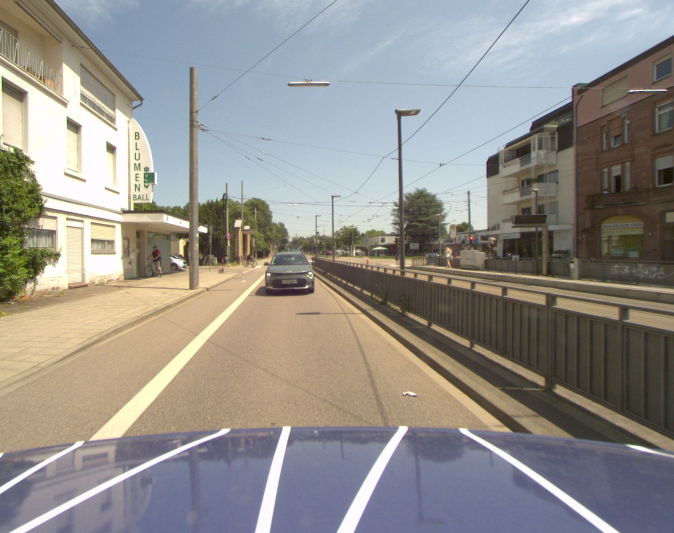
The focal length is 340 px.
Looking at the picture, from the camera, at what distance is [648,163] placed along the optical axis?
25612 millimetres

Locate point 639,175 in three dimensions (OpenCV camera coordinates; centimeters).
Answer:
(1967, -616, 2620)

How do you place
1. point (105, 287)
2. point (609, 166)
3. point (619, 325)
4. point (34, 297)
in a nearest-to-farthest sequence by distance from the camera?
point (619, 325)
point (34, 297)
point (105, 287)
point (609, 166)

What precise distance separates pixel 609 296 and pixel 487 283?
6464 millimetres

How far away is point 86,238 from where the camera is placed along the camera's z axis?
42.6ft

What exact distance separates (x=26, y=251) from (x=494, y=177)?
142 ft

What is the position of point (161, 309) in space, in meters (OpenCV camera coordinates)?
(-5.15, 1.24, 9.39)

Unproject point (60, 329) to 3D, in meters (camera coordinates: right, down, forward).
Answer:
(-5.92, 1.36, 6.57)

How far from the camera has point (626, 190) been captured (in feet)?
89.4

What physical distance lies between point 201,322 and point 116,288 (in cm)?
852

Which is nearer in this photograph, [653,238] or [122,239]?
[122,239]

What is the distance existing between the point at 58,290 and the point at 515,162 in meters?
37.4

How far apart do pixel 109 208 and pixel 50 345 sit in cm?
1165

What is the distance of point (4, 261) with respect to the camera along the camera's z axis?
326 inches

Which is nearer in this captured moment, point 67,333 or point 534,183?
point 67,333

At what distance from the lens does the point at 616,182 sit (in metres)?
31.0

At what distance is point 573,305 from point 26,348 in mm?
14960

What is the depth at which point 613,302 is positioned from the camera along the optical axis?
13.5 metres

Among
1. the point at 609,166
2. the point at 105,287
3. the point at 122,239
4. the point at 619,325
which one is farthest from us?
the point at 609,166

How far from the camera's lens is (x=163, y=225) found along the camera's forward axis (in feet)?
60.4

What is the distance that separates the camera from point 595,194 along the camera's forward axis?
29548mm

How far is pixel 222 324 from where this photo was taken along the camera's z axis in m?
7.90
